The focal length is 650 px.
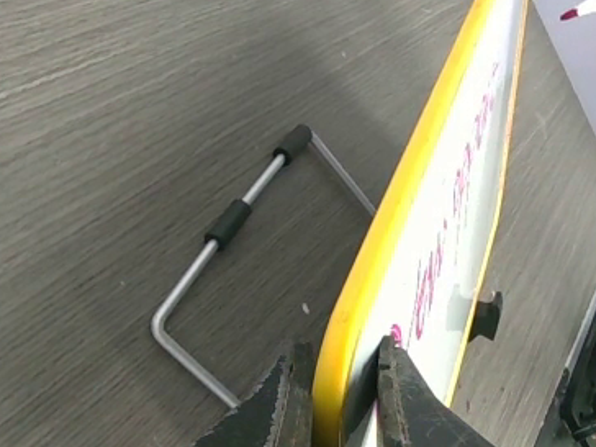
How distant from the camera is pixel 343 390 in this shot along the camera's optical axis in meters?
0.116

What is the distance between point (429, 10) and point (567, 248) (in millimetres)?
239

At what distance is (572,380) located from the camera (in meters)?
0.486

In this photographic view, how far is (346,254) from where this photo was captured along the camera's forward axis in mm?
351

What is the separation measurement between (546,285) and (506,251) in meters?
0.060

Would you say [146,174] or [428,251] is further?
[146,174]

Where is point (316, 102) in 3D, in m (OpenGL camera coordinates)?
(0.012, 0.069, -0.376)

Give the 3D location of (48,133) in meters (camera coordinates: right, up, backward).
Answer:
(-0.095, 0.034, -0.259)

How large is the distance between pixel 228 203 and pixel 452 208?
0.425ft

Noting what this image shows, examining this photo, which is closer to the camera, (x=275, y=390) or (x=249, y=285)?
(x=275, y=390)

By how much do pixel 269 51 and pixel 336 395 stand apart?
0.910 feet

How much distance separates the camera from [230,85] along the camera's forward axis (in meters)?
0.334

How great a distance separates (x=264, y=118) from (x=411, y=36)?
0.620 feet

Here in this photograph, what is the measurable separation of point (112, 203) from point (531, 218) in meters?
0.372

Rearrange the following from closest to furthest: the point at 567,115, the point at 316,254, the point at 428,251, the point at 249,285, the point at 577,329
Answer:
the point at 428,251 → the point at 249,285 → the point at 316,254 → the point at 577,329 → the point at 567,115

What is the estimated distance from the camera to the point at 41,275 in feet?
0.776

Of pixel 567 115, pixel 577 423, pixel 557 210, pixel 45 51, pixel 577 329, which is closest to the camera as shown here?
pixel 45 51

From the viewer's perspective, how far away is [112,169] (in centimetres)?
27.1

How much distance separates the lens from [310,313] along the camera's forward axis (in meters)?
0.318

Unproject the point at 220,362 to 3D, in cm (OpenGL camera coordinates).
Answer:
(-3.3, -5.9, -27.3)

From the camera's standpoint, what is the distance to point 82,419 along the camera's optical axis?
22.8 cm

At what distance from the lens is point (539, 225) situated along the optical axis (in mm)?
533
